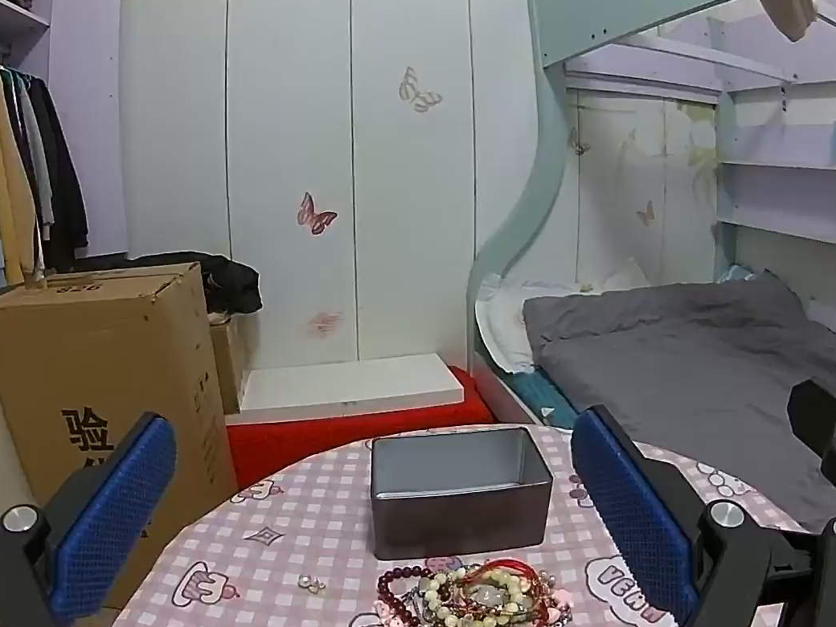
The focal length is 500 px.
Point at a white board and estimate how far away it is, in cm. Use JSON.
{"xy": [413, 112], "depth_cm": 151.1}
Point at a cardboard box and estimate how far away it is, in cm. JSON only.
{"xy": [231, 330], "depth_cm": 130.4}
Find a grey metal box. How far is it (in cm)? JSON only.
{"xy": [462, 493], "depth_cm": 34.0}
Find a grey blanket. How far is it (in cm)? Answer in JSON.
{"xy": [699, 370], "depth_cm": 101.9}
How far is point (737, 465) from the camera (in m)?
0.661
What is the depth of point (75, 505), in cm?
6.8
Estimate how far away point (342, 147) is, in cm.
150.6
